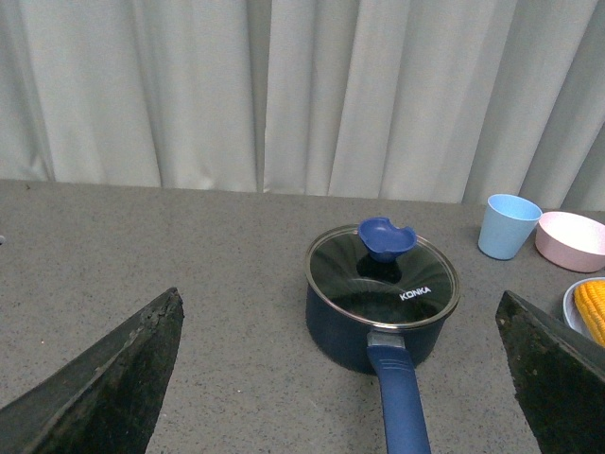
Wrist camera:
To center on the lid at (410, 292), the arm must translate right.
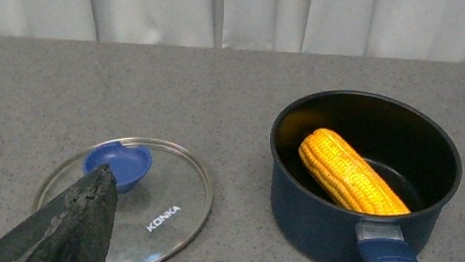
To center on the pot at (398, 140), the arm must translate right.
